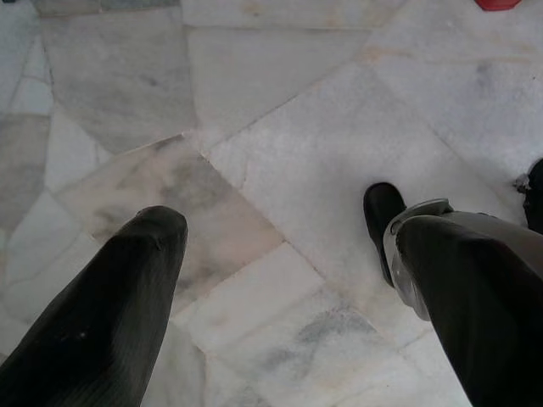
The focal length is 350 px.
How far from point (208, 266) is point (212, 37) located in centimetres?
43.9

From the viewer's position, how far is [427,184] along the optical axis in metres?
0.60

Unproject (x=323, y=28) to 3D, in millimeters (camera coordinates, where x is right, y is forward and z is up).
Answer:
(86, 601, 310)

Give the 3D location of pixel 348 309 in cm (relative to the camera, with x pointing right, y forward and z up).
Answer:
(14.0, 65.2, -19.9)

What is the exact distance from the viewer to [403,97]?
0.59 meters

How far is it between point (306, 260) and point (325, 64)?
359 mm

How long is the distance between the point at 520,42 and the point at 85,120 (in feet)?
2.66

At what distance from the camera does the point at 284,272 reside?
664 mm

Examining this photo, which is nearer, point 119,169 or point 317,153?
point 317,153

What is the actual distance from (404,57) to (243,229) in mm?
422

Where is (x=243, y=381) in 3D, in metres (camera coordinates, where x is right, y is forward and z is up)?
(-0.066, 0.712, -0.368)

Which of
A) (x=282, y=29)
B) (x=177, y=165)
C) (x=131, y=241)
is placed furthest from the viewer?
(x=177, y=165)

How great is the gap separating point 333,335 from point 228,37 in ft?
1.96

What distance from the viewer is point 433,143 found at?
0.60 m

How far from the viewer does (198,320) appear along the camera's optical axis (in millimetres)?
710

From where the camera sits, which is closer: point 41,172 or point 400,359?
point 400,359

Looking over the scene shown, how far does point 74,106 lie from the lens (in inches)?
27.82

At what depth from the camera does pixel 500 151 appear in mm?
580

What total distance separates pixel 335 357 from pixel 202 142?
49.1 cm

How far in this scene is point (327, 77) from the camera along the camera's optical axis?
2.001 ft

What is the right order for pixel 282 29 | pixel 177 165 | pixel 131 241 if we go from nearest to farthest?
pixel 131 241, pixel 282 29, pixel 177 165

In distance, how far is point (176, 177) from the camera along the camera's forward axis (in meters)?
0.68

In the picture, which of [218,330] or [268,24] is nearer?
[268,24]
